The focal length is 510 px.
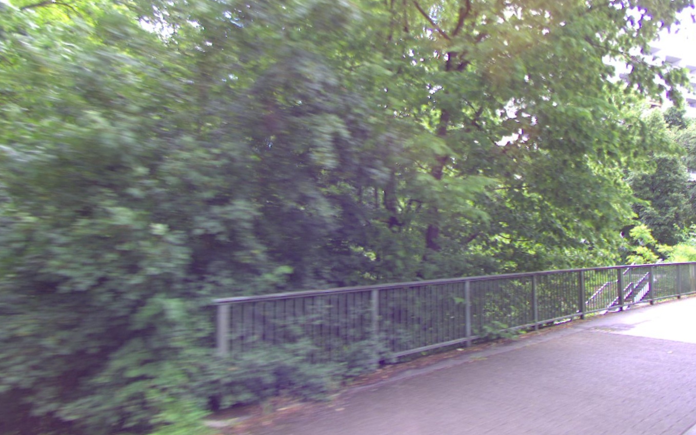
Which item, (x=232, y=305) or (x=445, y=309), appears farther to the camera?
(x=445, y=309)

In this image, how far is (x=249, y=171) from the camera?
212 inches

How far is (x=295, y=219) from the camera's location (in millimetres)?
5410

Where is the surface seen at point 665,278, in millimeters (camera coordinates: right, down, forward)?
(8090, 1513, 13544)

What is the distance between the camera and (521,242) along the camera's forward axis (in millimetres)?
11020

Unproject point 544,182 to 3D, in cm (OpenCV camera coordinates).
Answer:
(293, -50, 788)

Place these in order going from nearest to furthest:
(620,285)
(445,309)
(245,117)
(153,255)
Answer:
1. (153,255)
2. (245,117)
3. (445,309)
4. (620,285)

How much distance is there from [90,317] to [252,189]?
207 centimetres

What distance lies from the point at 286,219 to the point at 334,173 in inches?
28.3

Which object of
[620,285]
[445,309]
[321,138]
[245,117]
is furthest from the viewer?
[620,285]

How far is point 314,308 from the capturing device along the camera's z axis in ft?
17.7

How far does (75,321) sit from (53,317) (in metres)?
0.32

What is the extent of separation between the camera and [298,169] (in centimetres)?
517

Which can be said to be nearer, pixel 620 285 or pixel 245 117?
pixel 245 117

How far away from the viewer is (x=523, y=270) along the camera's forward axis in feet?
28.0

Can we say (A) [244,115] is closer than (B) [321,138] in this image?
No

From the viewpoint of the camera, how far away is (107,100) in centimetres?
481

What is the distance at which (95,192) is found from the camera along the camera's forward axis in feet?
16.6

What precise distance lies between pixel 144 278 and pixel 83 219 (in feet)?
2.97

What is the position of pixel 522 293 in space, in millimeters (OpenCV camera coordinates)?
(2862, 1202, 8560)

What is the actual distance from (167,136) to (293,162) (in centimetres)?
186

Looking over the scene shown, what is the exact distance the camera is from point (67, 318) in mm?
5021

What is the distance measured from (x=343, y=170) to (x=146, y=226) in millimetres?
2181
